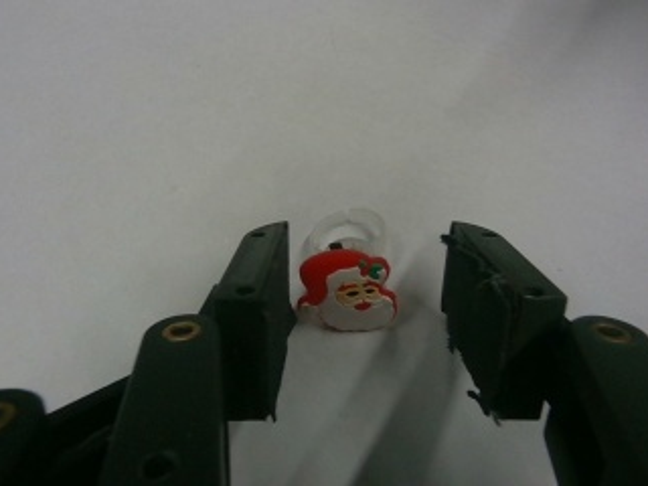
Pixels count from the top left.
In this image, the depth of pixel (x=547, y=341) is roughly 7.1 centimetres.
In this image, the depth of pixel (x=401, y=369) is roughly 10.6 centimetres.
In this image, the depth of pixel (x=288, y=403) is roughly 10.4 centimetres.
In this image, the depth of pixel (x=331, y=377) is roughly 10.6 centimetres.
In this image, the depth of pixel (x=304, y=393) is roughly 10.5 centimetres.
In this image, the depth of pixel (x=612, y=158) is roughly 13.2 centimetres.
